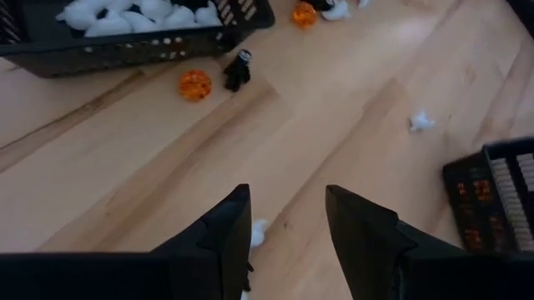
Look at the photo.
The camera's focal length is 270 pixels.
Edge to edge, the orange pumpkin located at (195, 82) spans 22 mm.
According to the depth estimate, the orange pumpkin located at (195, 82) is 197 mm from the camera.
